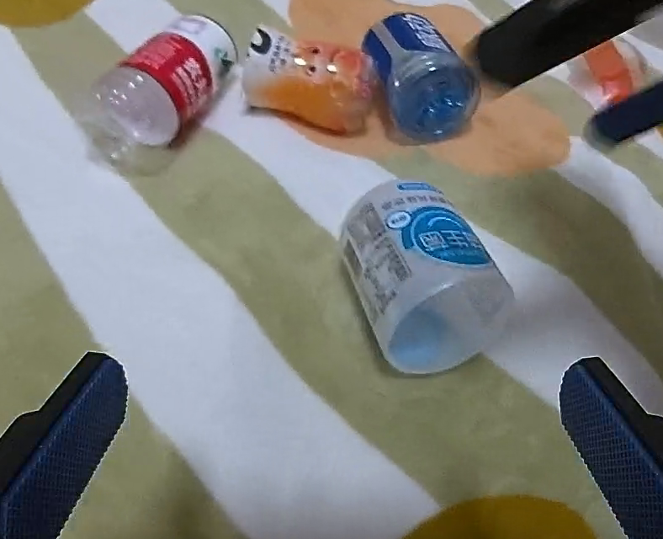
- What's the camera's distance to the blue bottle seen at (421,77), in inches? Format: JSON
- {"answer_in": 12.8}
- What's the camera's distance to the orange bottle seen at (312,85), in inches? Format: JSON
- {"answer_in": 12.9}
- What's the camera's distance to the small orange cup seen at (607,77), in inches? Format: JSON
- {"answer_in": 16.6}
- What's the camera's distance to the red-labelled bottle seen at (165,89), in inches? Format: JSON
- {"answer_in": 11.8}
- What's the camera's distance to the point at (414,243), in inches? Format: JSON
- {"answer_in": 8.4}
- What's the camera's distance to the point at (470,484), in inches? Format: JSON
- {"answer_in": 8.5}
